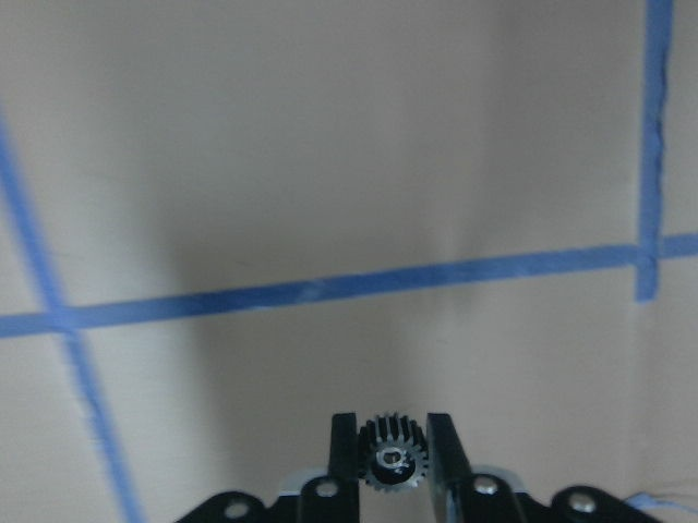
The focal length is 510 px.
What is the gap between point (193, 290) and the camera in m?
0.207

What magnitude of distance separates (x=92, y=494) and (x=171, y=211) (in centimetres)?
14.5

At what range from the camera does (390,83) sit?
0.603 ft

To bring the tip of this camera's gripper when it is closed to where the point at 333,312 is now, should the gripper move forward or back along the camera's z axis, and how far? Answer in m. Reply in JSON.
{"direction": "forward", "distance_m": 0.051}

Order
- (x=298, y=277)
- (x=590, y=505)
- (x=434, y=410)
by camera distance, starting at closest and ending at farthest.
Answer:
(x=590, y=505)
(x=298, y=277)
(x=434, y=410)

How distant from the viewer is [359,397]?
0.224m

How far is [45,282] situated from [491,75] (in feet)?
0.628

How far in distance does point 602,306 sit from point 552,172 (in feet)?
0.207

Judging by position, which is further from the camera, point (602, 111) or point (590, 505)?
point (602, 111)

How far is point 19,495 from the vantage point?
236mm

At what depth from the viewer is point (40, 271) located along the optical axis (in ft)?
0.664

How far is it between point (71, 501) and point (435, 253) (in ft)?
0.676

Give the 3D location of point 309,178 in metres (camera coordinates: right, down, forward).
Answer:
(-0.016, -0.033, 0.194)

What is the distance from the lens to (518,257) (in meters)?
0.205

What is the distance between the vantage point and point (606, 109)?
0.618ft

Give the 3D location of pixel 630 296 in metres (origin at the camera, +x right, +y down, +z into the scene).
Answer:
(0.117, 0.014, 0.212)

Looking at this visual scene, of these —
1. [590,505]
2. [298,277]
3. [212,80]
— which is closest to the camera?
[590,505]

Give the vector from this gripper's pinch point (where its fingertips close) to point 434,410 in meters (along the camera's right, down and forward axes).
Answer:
(0.025, 0.008, 0.066)

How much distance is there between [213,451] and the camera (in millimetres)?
231

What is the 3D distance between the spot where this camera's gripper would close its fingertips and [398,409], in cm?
6.7

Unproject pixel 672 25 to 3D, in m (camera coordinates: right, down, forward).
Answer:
(0.115, -0.085, 0.180)

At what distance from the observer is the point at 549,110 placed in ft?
0.616

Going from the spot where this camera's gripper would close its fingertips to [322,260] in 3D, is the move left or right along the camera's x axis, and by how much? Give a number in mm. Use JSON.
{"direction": "left", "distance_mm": 24}

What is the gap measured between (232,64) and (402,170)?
0.238 feet

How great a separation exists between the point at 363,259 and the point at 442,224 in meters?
0.034

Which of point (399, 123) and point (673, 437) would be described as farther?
point (673, 437)

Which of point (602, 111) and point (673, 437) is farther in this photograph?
point (673, 437)
